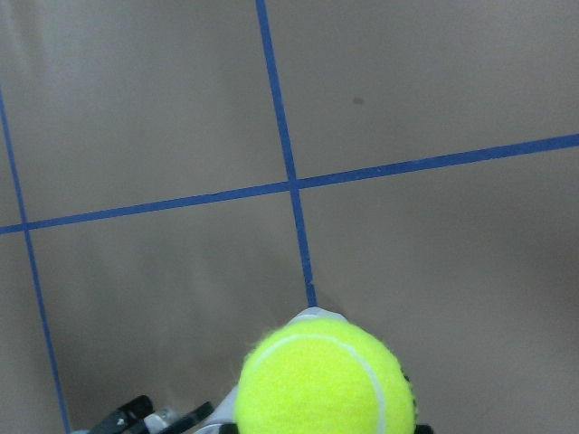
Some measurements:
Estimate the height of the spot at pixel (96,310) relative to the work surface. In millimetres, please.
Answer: Its height is 0 millimeters.
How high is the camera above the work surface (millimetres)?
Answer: The camera is at 405 millimeters.
